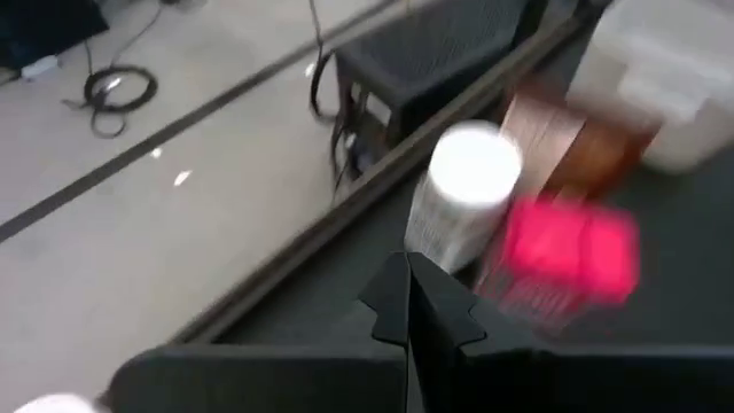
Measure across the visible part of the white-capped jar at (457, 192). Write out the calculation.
True size ≈ 4.9 cm
Edges: (422, 175), (503, 214)
Size in pixels = √((503 − 422)² + (214 − 175)²) = 90 px
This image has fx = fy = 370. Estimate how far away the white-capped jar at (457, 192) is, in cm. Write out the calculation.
Distance from the camera = focal length × true size ÷ size in pixels = 370 × 4.9 ÷ 90 = 20.1 cm
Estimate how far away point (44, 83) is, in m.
1.597
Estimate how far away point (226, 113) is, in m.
1.509
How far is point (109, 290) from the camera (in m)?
1.130
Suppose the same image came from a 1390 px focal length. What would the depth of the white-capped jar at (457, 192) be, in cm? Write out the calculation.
Distance from the camera = focal length × true size ÷ size in pixels = 1390 × 4.9 ÷ 90 = 75.7 cm
